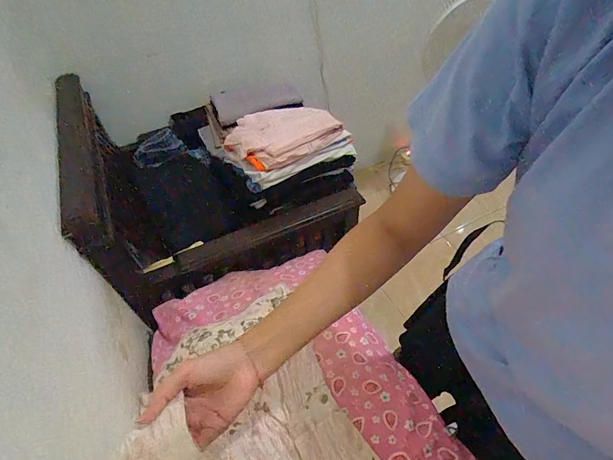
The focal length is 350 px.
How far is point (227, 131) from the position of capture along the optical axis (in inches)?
48.85

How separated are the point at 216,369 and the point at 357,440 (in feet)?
1.015

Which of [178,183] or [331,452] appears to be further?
[178,183]

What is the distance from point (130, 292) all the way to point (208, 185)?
0.342 m

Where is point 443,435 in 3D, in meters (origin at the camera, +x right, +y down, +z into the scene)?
(0.222, 0.333, 0.565)

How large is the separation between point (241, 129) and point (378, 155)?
3.507ft

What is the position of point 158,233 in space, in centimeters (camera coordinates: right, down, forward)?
(-38.0, 0.9, 90.0)

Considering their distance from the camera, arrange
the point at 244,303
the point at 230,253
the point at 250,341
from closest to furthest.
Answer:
the point at 250,341 → the point at 244,303 → the point at 230,253

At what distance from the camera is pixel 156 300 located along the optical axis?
92.9 centimetres

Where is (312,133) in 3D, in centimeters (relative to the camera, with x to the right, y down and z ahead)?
(1.5, -25.2, 91.5)

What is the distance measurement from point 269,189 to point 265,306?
331 mm

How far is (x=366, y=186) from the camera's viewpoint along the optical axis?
6.346ft

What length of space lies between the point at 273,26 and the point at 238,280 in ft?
1.841

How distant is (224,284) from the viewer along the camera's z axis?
86.4 centimetres

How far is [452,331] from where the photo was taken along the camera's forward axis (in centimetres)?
56.7

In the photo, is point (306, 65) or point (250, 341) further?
point (306, 65)

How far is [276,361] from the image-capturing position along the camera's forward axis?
35.7 centimetres

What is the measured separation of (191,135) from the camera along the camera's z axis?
130.9 cm

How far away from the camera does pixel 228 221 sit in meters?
0.937

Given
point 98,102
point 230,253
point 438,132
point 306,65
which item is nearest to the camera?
point 438,132

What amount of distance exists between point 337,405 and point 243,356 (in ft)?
0.938

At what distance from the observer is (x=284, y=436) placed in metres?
0.536

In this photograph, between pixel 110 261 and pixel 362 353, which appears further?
pixel 110 261
